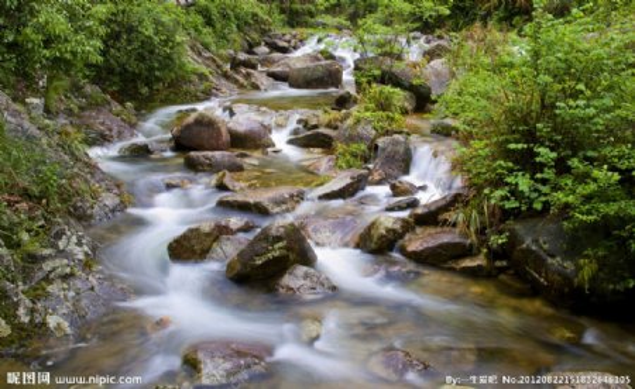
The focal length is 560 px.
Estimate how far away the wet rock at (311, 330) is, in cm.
533.2
